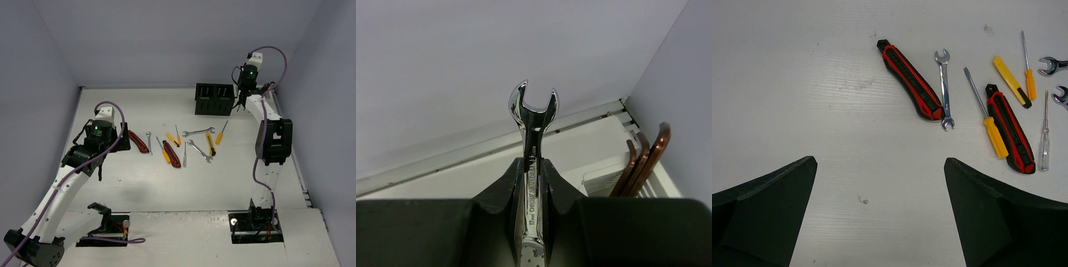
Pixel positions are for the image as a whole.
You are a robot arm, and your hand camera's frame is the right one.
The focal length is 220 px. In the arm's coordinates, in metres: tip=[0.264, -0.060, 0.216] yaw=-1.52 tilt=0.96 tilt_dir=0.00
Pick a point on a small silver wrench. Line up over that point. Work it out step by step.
Small silver wrench: at (944, 89)
Spot straight below the gripper: (876, 157)
Gap right in the image ≈ 0.113 m
Gap up in the image ≈ 0.111 m
Image right, in the arm's axes = (cos(yaw), sin(yaw)) = (cos(-1.52), sin(-1.52)) = (0.051, -0.999)
Image up, in the arm's axes = (-sin(yaw), cos(yaw)) = (0.999, 0.051)
Move = gap right × image right + gap up × image up = 0.113 × (0.051, -0.999) + 0.111 × (0.999, 0.051) = (0.117, -0.107) m
Target = tip + move = (0.264, -0.060) + (0.117, -0.107) = (0.381, -0.167) m
Length of the move = √(0.117² + (-0.107)²) = 0.159 m
Lined up before the move (within 0.02 m)? 0.159 ≥ 0.02, so no
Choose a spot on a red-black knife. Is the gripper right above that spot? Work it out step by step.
Red-black knife: at (909, 80)
Spot straight below the gripper: (876, 157)
Gap right in the image ≈ 0.052 m
Gap up in the image ≈ 0.119 m
Image right, in the arm's axes = (cos(yaw), sin(yaw)) = (cos(-1.52), sin(-1.52)) = (0.051, -0.999)
Image up, in the arm's axes = (-sin(yaw), cos(yaw)) = (0.999, 0.051)
Move = gap right × image right + gap up × image up = 0.052 × (0.051, -0.999) + 0.119 × (0.999, 0.051) = (0.122, -0.046) m
Target = tip + move = (0.264, -0.060) + (0.122, -0.046) = (0.386, -0.106) m
Length of the move = √(0.122² + (-0.046)²) = 0.130 m
Lined up (within 0.02 m)? 0.130 ≥ 0.02, so no
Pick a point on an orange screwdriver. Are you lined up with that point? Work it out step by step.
Orange screwdriver: at (988, 122)
Spot straight below the gripper: (876, 157)
Gap right in the image ≈ 0.180 m
Gap up in the image ≈ 0.056 m
Image right, in the arm's axes = (cos(yaw), sin(yaw)) = (cos(-1.52), sin(-1.52)) = (0.051, -0.999)
Image up, in the arm's axes = (-sin(yaw), cos(yaw)) = (0.999, 0.051)
Move = gap right × image right + gap up × image up = 0.180 × (0.051, -0.999) + 0.056 × (0.999, 0.051) = (0.065, -0.177) m
Target = tip + move = (0.264, -0.060) + (0.065, -0.177) = (0.329, -0.237) m
Length of the move = √(0.065² + (-0.177)²) = 0.189 m
Lined up (within 0.02 m)? 0.189 ≥ 0.02, so no
